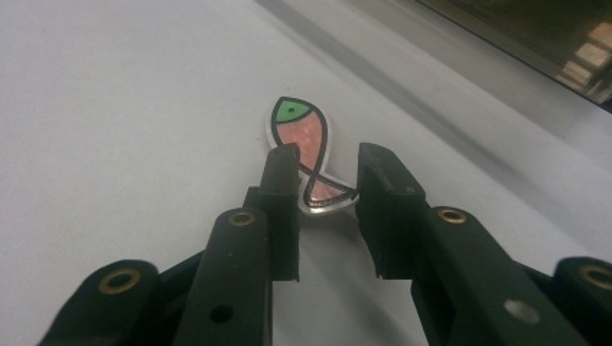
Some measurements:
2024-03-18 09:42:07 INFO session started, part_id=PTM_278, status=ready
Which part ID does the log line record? The part ID is PTM_278.
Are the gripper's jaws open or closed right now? The gripper is open, with a gap between its two fingers.
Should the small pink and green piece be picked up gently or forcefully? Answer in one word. Gently
Work out whether the spot at pixel [371, 100] or the fish at [308, 153] is the more distant one. That would be the spot at pixel [371, 100].
Depth to the spot at pixel [158, 65], please. Use cm. Its depth is about 14.1 cm.
Check which of the spot at pixel [469, 39] and the spot at pixel [287, 218] is farther from the camera. It would be the spot at pixel [469, 39].
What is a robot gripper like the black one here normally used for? It is normally used to grasp, hold and move objects.
